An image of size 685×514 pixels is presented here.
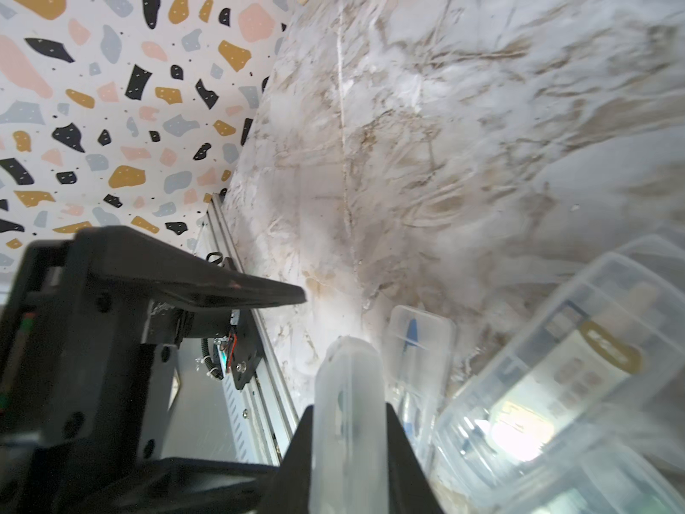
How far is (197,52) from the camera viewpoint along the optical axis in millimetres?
505

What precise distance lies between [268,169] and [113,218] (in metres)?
0.374

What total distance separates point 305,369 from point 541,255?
22.9 cm

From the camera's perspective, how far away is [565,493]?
4.97 inches

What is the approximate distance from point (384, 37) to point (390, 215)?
6.90 inches

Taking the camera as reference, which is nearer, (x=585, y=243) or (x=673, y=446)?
(x=673, y=446)

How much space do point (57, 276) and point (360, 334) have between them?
190mm

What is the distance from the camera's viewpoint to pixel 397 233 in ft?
0.756

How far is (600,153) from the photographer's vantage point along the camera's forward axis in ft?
0.462

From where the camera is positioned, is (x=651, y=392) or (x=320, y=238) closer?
(x=651, y=392)

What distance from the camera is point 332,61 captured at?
13.86 inches

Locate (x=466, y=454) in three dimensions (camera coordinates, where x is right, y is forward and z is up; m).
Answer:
(0.072, 0.165, -0.106)

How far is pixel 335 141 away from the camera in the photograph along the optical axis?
319 mm

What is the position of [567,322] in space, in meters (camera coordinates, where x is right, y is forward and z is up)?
(0.112, 0.140, -0.030)

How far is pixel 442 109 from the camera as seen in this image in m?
0.217

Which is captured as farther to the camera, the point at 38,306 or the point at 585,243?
the point at 585,243

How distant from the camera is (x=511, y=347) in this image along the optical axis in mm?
156
